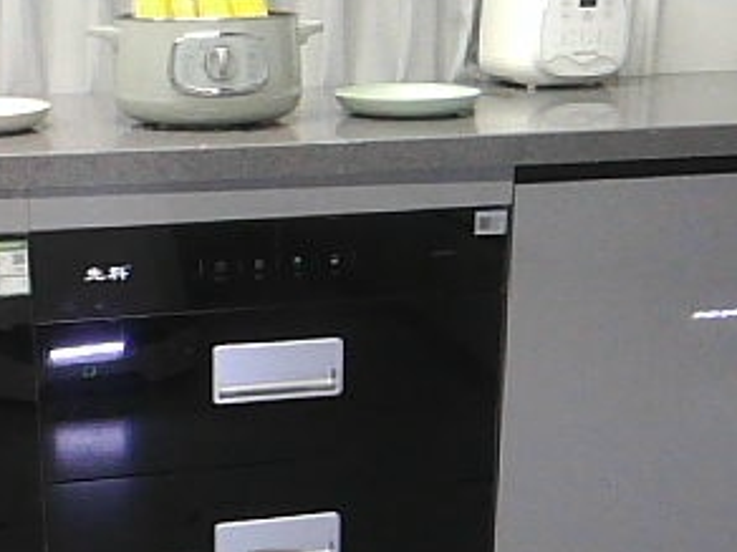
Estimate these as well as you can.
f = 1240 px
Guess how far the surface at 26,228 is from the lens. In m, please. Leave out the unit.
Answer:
1.37
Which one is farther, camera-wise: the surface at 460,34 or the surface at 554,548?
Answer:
surface at 460,34
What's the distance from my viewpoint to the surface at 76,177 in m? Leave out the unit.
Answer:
1.38
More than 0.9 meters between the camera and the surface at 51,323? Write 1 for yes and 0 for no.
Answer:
1
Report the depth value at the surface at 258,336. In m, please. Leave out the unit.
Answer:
1.49
